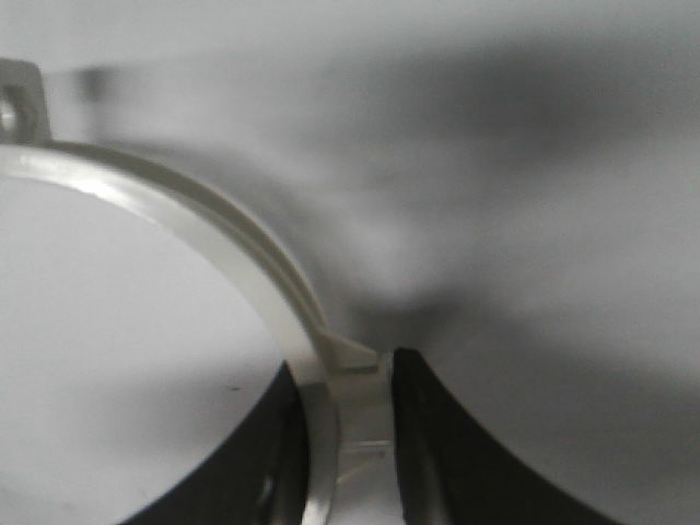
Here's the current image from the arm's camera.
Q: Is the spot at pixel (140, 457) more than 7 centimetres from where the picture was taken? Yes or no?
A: Yes
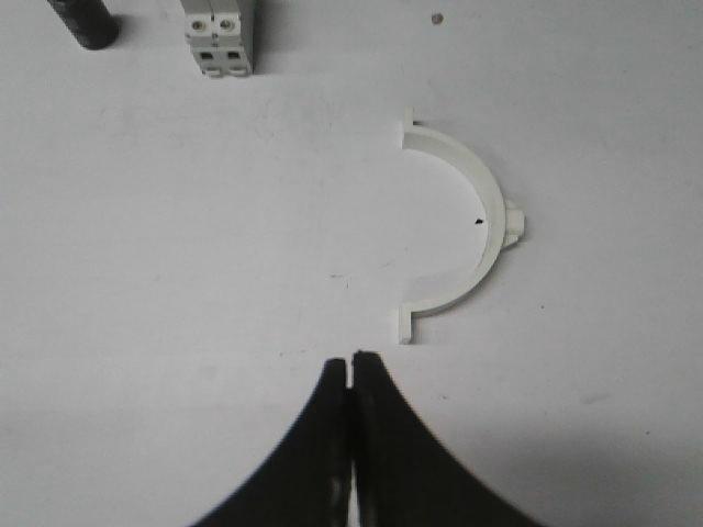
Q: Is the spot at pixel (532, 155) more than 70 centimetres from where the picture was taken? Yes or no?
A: No
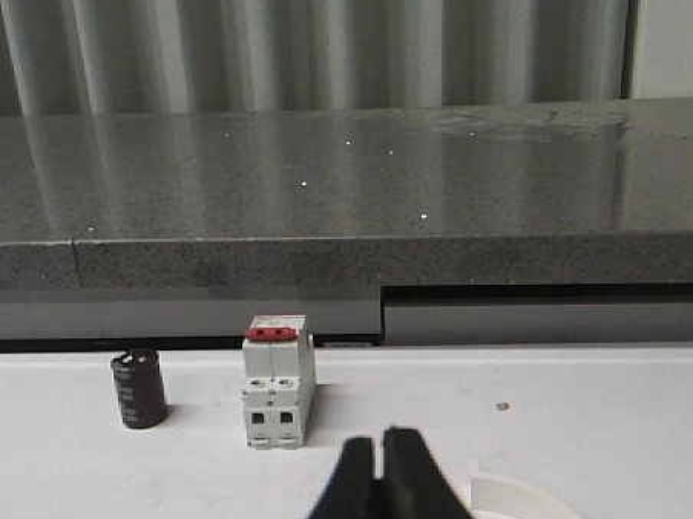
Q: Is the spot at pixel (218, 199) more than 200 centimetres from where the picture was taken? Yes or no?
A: No
